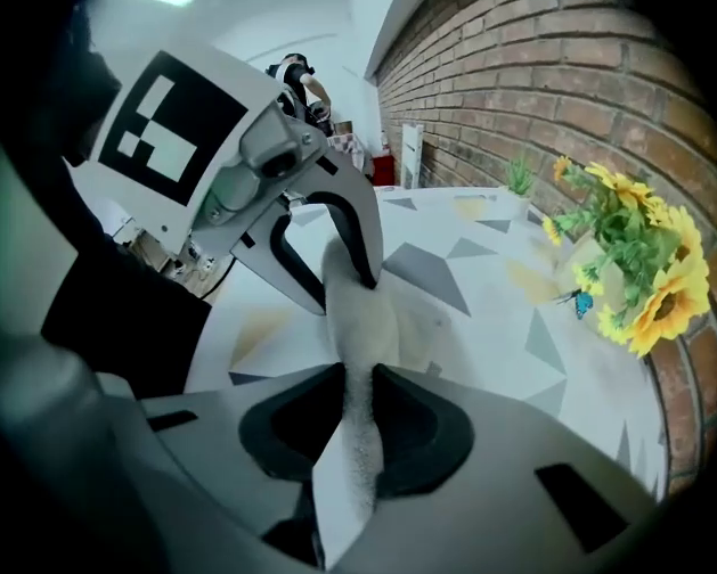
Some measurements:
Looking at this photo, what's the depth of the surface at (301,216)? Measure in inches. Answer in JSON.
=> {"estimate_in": 13.1}
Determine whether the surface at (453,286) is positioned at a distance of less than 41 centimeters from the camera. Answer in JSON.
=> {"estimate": true}
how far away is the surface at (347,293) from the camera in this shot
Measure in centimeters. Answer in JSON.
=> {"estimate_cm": 14.7}
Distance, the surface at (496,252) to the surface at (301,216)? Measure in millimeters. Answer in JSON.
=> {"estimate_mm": 350}
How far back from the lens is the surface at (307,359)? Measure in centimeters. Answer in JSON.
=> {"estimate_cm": 15.3}
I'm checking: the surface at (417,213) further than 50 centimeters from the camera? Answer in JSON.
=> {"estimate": false}
